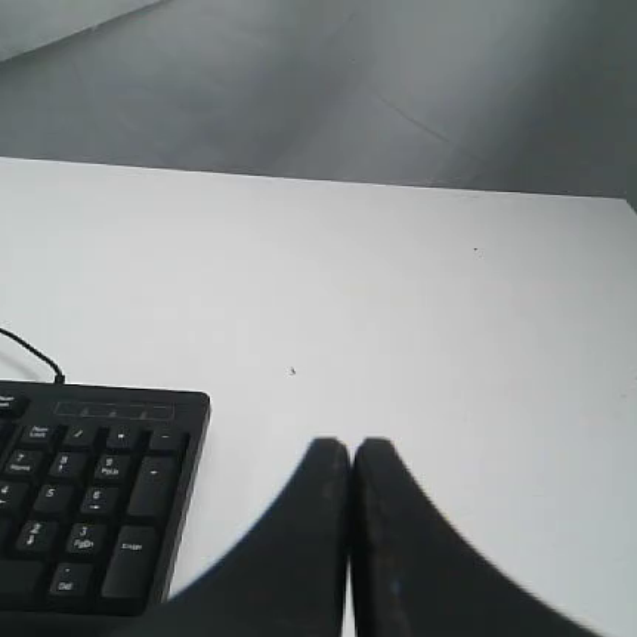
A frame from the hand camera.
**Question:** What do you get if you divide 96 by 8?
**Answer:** 12

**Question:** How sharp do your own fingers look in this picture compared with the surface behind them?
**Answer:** The fingers look dark and blurry, while the surface behind them is sharper.

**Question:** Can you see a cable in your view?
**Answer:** Yes, a black one.

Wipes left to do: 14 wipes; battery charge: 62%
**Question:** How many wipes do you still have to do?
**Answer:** I have 14 wipes left to do.

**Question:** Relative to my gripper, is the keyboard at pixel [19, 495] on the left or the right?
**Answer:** Left.

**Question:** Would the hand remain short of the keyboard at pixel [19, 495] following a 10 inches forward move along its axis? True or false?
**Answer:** False.

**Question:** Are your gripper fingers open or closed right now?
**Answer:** Closed, or very nearly.

